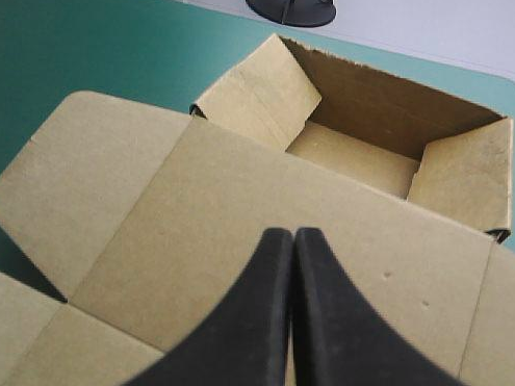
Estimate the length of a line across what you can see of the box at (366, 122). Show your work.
Actual span ≈ 29.1 cm
Opposite edges: (232, 68), (511, 181)
Span in pixels = √((511 − 232)² + (181 − 68)²) = 301 px
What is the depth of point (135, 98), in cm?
62.4
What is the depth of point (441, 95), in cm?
58.6
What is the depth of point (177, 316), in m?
0.37
